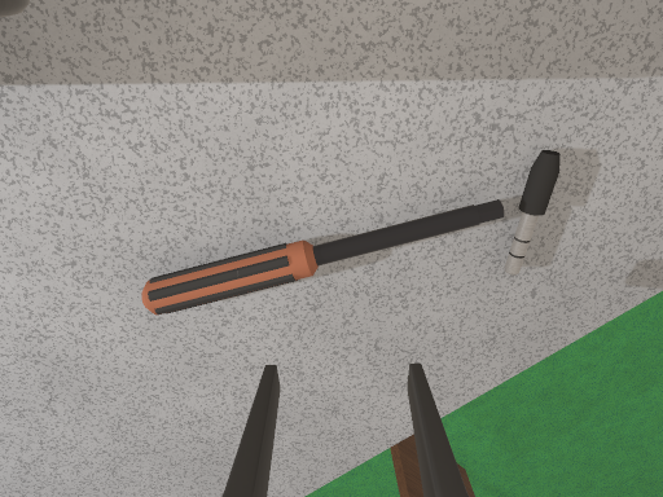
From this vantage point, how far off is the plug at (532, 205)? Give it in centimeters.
15.8 cm
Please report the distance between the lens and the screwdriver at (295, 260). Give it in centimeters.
15.7 cm
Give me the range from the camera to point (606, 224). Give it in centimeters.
17.5 cm
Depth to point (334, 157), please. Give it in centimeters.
15.2 cm
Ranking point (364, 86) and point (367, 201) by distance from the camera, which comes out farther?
point (367, 201)
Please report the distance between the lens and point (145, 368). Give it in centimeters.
20.0 cm
